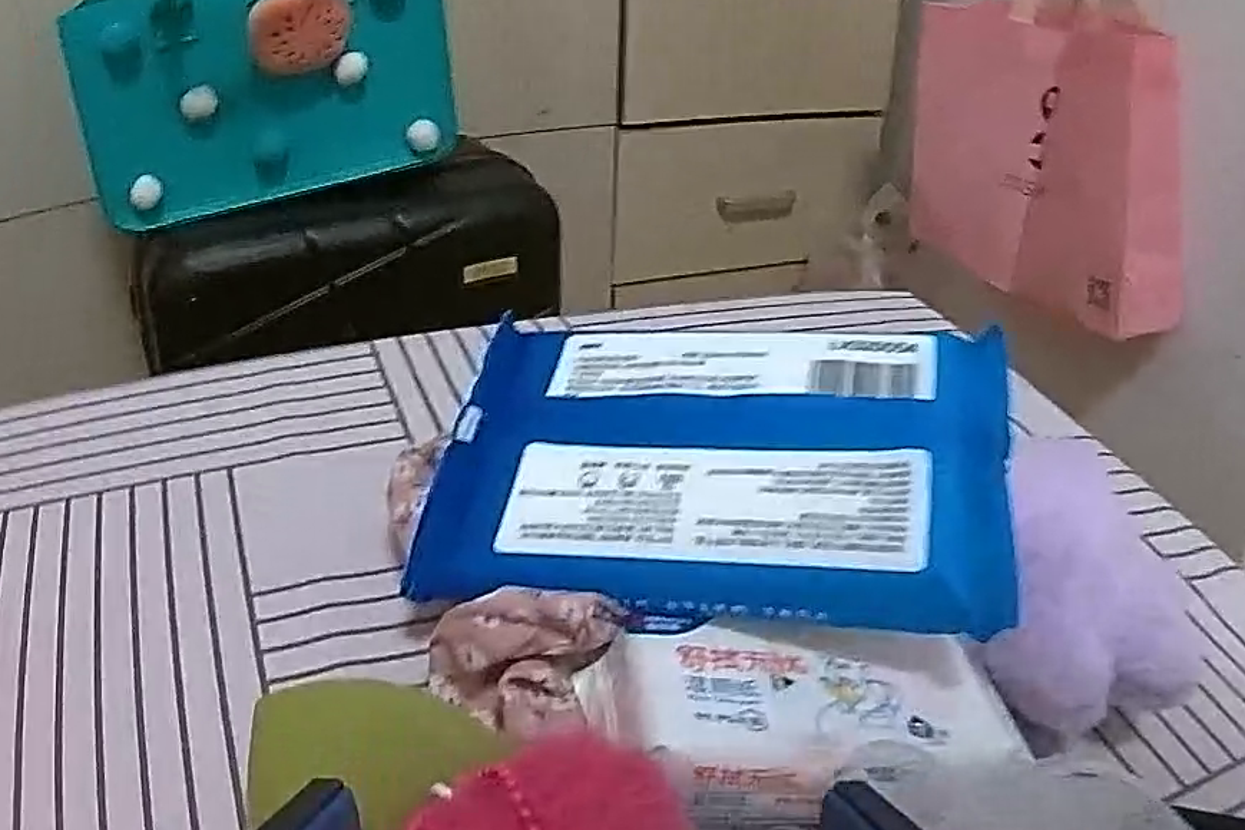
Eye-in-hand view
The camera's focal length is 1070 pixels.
Q: Is the teal bag @ x=280, y=63 to the left or right of the blue wipes pack in the image? Format: JSON
A: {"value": "left"}
Q: would the teal bag @ x=280, y=63 travel farther from the camera or closer to it on its way to the blue wipes pack? Format: JSON
A: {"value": "closer"}
Q: which way would the green sponge have to go, left or right, to be in the middle of the frame horizontally? Format: JSON
A: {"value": "right"}
Q: What depth direction, closer to the camera or farther from it, takes the teal bag @ x=280, y=63 to the green sponge? Format: JSON
A: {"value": "closer"}
